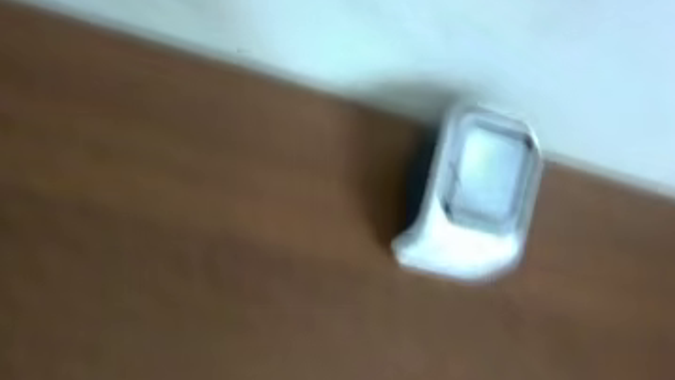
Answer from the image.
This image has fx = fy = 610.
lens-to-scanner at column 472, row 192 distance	507 mm
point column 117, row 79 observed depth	480 mm
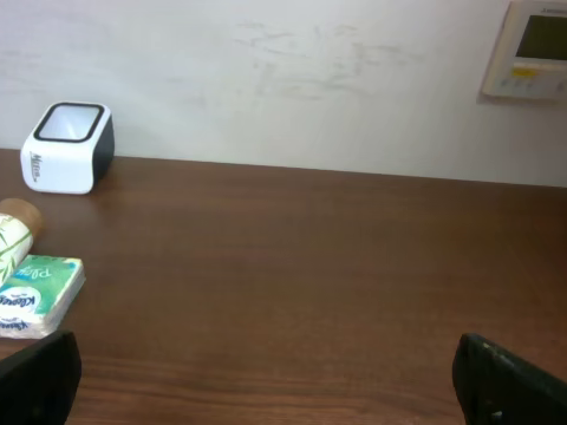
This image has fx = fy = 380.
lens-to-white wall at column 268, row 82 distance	562 mm
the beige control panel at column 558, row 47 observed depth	551 mm
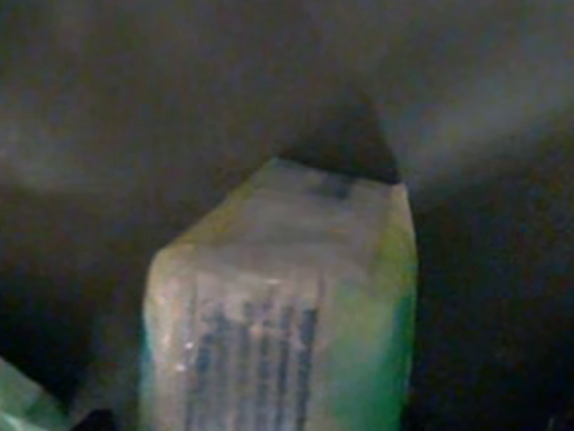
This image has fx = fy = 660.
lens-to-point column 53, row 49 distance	112 mm
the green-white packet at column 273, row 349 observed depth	75 mm
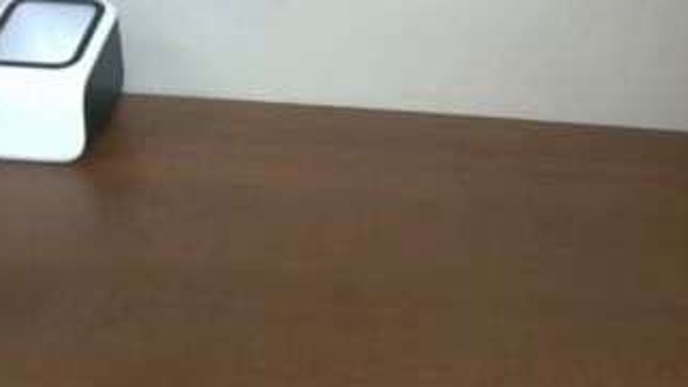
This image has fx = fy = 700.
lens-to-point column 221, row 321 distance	370 mm
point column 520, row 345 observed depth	362 mm
